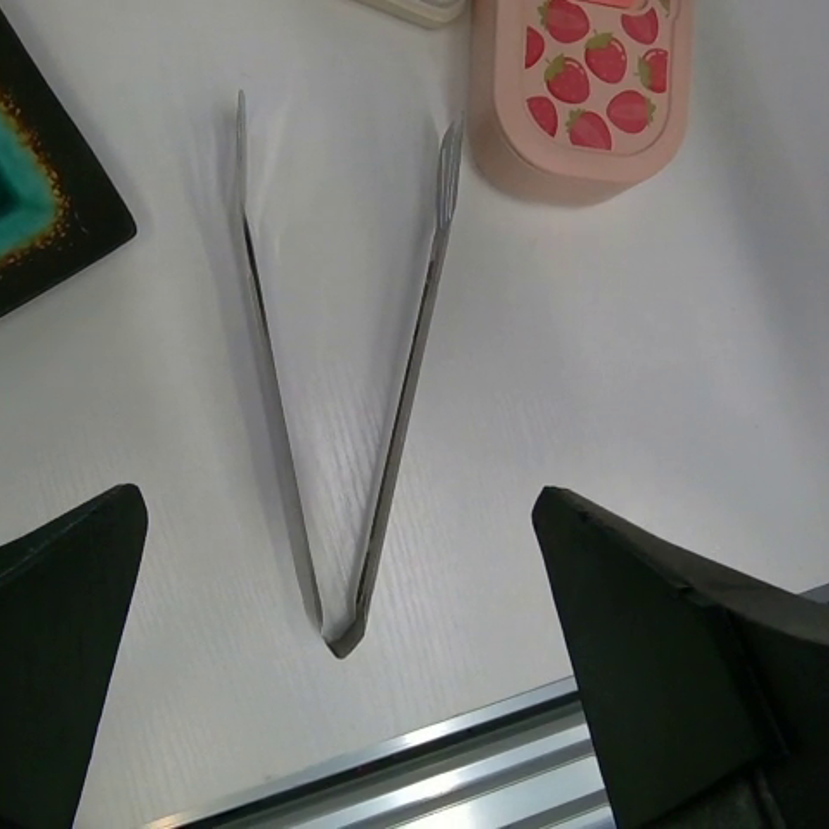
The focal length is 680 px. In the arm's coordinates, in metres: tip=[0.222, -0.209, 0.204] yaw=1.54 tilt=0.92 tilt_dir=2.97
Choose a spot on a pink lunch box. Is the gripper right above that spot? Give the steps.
Pink lunch box: at (579, 90)
Going straight down, the gripper lands at: (278, 475)
Offset right in the image ≈ 0.135 m
Offset up in the image ≈ 0.186 m
Image right, in the arm's axes = (cos(yaw), sin(yaw)) = (cos(1.54), sin(1.54)) = (0.031, 1.000)
Image up, in the arm's axes = (-sin(yaw), cos(yaw)) = (-1.000, 0.031)
Move = offset right × image right + offset up × image up = 0.135 × (0.031, 1.000) + 0.186 × (-1.000, 0.031) = (-0.182, 0.141) m
Target = tip + move = (0.222, -0.209) + (-0.182, 0.141) = (0.040, -0.068) m
Length of the move = √((-0.182)² + 0.141²) = 0.230 m
Lined up (within 0.02 m)? 0.230 ≥ 0.02, so no
